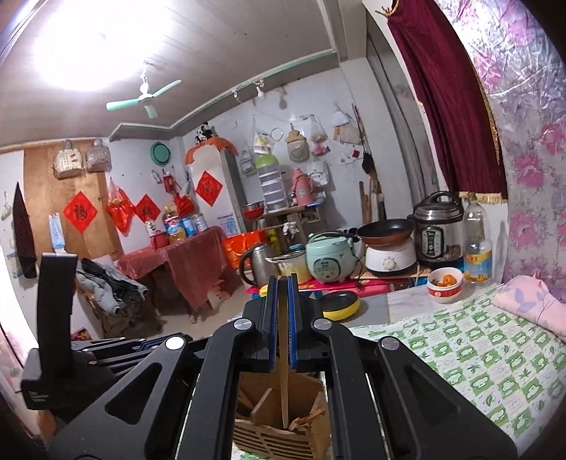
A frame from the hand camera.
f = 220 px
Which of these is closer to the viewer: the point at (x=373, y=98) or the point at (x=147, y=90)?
the point at (x=147, y=90)
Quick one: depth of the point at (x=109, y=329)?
1.33 m
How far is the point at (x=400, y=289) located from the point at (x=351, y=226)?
1.73 m
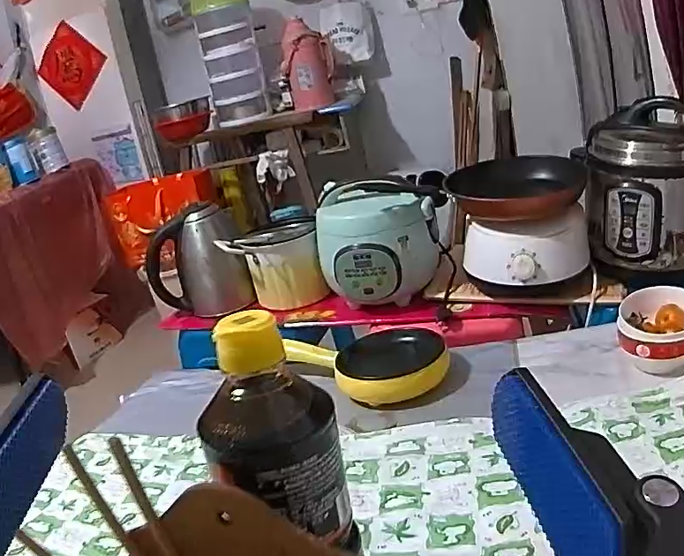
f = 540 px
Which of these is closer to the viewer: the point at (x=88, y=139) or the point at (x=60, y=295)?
the point at (x=60, y=295)
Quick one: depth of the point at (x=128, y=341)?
2.18 m
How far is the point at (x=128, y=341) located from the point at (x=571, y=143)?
2.04 m
